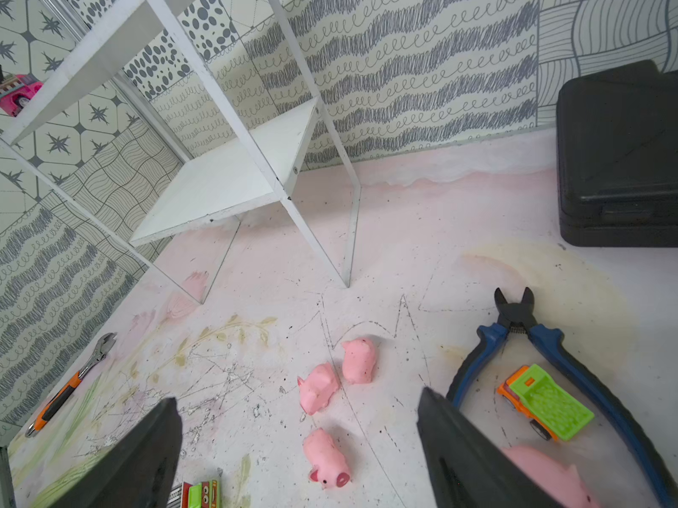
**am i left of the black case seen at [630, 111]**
yep

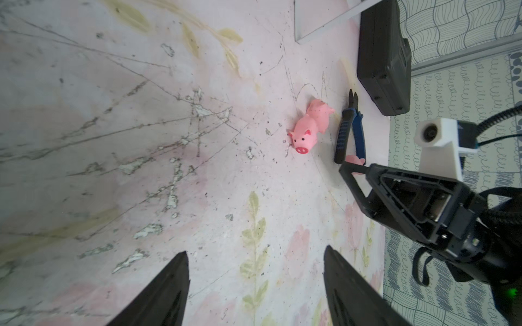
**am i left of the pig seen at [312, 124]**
yep

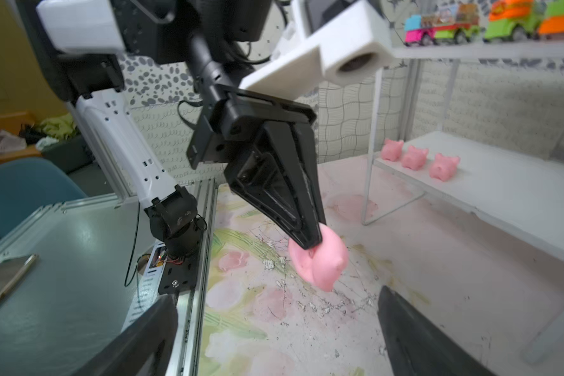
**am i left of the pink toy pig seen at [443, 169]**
yep

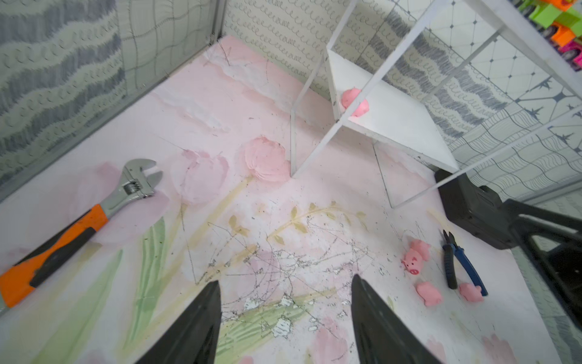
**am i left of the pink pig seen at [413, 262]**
yep

